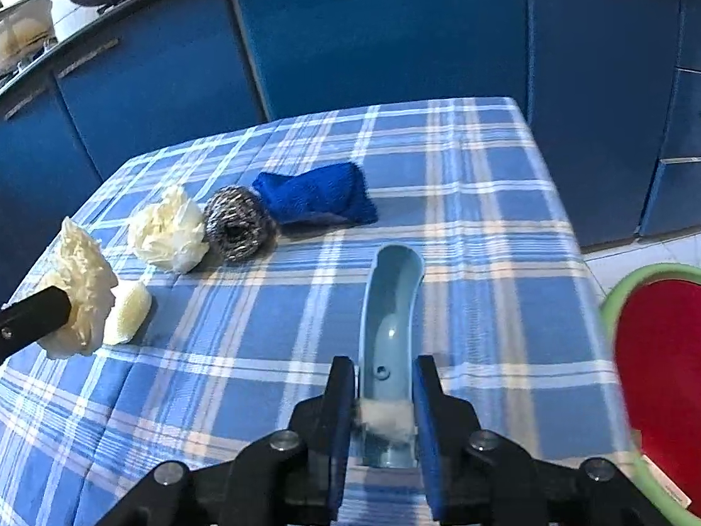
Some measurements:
### What's the biggest dimension of the bundled dark blue cloth? Measure in inches. Tell me briefly.
Roughly 2.9 in at its longest.

### Width of the bundled dark blue cloth greater than 0.6 in? Return a boolean.
true

### Distance between the bundled dark blue cloth seen at (x=328, y=195) and the plastic bag seen at (x=163, y=232) please
Measure in inches. Tell me briefly.
About 4.7 in.

